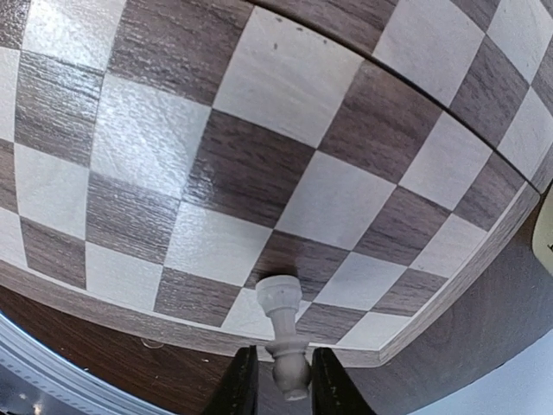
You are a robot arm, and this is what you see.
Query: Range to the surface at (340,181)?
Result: approximately 8.7 centimetres
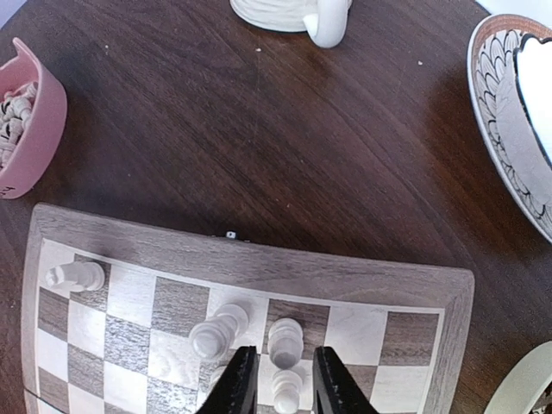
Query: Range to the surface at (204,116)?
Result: approximately 18.7 centimetres
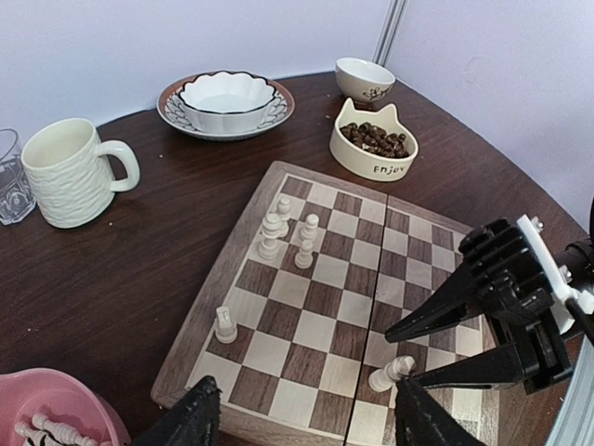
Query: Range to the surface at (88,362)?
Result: approximately 20.6 centimetres
